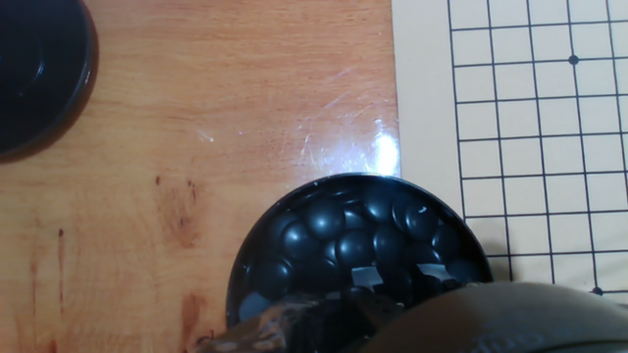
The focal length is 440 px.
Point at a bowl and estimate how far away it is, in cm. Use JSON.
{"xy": [293, 244], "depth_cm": 22.8}
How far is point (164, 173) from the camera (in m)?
0.27
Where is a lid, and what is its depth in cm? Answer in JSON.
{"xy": [35, 68], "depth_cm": 27.4}
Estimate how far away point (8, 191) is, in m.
0.27
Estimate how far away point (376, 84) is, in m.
0.27
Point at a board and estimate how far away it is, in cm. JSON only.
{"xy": [531, 127], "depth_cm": 26.3}
